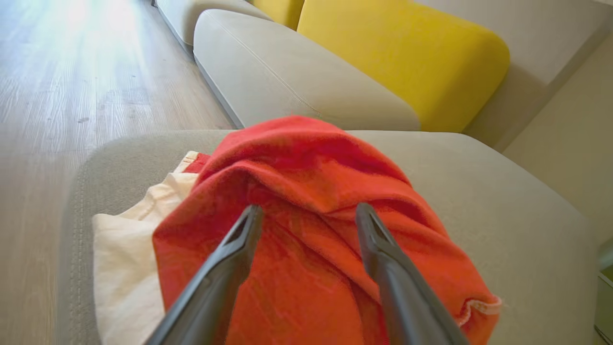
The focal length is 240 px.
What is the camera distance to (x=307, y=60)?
0.823 m

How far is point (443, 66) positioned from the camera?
0.831 metres

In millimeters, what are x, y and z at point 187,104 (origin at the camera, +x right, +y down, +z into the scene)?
(-525, -298, 1047)

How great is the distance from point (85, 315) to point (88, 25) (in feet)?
6.701

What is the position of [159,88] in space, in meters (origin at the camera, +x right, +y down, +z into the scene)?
(-0.677, -0.384, 1.083)

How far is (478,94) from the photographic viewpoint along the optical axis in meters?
0.868

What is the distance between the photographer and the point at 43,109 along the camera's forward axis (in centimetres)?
76.2

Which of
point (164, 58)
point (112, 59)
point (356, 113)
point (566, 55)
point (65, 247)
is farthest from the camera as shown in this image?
point (164, 58)

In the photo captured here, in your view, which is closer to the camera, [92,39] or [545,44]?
[545,44]

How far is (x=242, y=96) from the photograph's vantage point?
2.701ft

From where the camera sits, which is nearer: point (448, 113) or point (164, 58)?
point (448, 113)

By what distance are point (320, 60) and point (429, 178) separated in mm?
644

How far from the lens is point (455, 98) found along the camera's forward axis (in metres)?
0.844

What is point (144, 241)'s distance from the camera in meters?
0.162

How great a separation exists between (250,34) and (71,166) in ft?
2.429

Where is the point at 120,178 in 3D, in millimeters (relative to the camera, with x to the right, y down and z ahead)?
(-186, 8, 233)

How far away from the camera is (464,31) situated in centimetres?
79.4

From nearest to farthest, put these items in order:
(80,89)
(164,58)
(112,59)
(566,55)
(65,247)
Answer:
(65,247) < (566,55) < (80,89) < (112,59) < (164,58)

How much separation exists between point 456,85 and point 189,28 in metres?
1.369

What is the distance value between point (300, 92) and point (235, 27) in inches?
23.42

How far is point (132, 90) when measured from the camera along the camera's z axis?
1004 mm

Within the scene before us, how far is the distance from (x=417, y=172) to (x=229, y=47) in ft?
2.729
